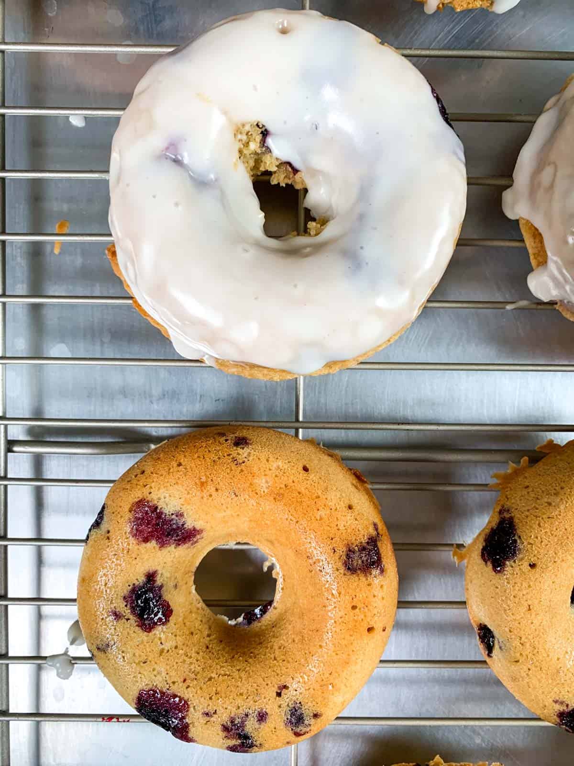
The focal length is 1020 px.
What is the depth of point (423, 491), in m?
0.274
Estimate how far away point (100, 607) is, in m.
0.237
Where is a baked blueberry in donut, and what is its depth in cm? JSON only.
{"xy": [160, 525], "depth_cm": 23.5}
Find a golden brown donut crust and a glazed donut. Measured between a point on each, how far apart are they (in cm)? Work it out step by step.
Golden brown donut crust: pixel (301, 614), depth: about 24.1 cm
Glazed donut: pixel (302, 145), depth: about 22.5 cm
Gap across the image: about 10.7 cm
Depth gap = 24.1 - 22.5 = 1.6 cm
Straight-line distance = sqrt(gap across the image^2 + depth gap^2) = sqrt(10.7^2 + 1.6^2) = 10.8 cm
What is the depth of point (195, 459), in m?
0.236
